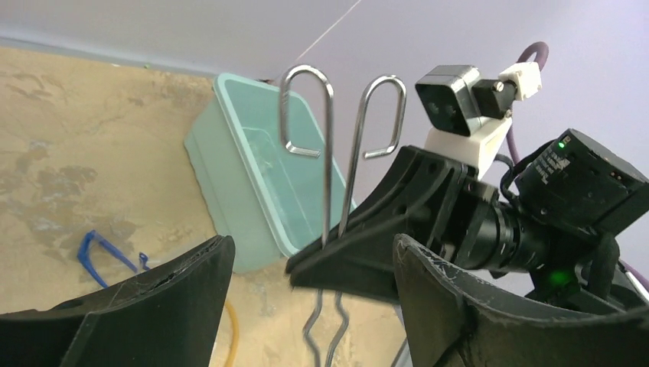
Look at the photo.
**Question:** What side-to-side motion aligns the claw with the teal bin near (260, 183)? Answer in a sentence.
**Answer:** Relative to the jaws, the side-to-side position of the teal bin near (260, 183) is 8.0 cm left.

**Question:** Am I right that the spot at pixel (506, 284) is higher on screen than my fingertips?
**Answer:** No.

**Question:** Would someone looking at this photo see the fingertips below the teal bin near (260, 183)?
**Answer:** Yes.

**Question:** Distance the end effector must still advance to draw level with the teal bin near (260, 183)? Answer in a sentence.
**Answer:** The approach depth from the fingertips to the teal bin near (260, 183) is about 20.6 cm.

